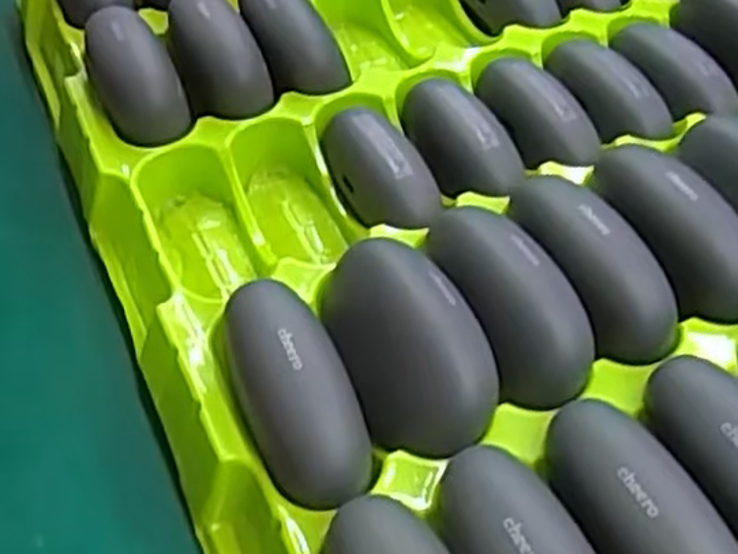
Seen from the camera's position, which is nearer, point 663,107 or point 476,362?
point 476,362

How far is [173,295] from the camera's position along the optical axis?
282mm

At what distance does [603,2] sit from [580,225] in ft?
0.50

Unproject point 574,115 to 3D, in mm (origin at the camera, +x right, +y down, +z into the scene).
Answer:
(71, -55, 325)

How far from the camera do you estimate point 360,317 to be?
27.2cm

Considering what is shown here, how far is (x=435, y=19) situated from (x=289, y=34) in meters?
0.09

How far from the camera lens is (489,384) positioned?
0.25 meters

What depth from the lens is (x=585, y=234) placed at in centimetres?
26.7

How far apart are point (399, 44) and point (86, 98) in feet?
0.40

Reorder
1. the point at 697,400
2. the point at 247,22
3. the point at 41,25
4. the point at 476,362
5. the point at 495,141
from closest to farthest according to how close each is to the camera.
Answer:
the point at 697,400
the point at 476,362
the point at 495,141
the point at 247,22
the point at 41,25

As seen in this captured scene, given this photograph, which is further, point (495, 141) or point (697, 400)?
point (495, 141)

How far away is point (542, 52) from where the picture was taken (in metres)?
0.36

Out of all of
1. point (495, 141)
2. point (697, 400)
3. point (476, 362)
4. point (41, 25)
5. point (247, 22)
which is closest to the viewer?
point (697, 400)

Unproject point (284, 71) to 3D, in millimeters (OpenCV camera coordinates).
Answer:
(-30, -73, 343)

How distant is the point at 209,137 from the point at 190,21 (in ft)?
0.16

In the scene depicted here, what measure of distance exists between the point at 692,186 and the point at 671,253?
0.02m

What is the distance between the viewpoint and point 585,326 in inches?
10.08

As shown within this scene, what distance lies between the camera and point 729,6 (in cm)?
35.3

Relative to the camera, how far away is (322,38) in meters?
0.35

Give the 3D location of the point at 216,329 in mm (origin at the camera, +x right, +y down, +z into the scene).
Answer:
(-42, 14, 274)

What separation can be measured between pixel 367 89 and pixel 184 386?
136 mm

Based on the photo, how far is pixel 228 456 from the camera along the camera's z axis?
0.24 metres

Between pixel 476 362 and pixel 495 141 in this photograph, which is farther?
pixel 495 141
